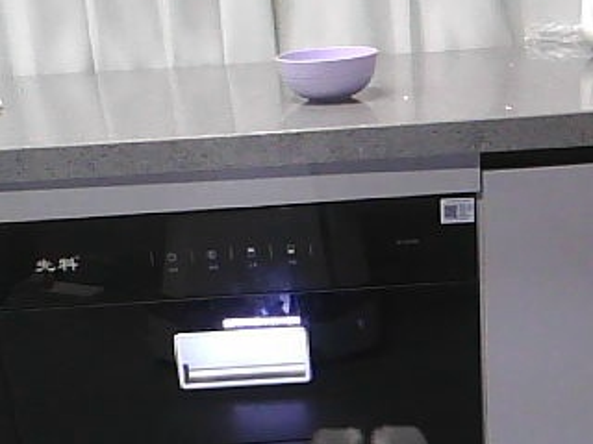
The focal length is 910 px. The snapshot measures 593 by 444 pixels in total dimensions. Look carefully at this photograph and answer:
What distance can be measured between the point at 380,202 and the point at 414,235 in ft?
0.187

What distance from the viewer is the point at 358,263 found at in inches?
42.81

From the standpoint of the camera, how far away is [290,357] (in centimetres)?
113.1

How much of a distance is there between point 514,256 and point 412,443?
3.247 feet

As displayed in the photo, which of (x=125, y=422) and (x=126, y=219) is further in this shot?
(x=125, y=422)

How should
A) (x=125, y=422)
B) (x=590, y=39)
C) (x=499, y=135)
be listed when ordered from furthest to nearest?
1. (x=590, y=39)
2. (x=125, y=422)
3. (x=499, y=135)

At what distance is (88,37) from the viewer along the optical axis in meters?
1.667

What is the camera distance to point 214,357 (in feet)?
3.733

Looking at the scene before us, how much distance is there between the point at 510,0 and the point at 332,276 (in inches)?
29.47

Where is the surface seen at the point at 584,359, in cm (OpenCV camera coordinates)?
(35.2, 17.0, 110.2)

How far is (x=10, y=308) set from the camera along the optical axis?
3.717ft

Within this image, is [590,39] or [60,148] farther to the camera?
[590,39]

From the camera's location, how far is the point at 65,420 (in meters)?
1.177

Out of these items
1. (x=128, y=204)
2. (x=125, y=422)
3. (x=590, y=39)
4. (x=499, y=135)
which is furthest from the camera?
(x=590, y=39)

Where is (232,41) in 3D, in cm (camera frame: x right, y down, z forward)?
(-11.0, -31.4, 163.9)

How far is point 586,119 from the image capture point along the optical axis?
99.8 centimetres

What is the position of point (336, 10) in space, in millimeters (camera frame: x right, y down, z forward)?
(70, -367, 1617)

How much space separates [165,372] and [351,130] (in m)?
0.385

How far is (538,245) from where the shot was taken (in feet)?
3.478

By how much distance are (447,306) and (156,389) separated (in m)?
0.376

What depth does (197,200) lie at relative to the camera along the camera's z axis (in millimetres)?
1075

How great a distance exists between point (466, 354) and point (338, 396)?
0.169 m
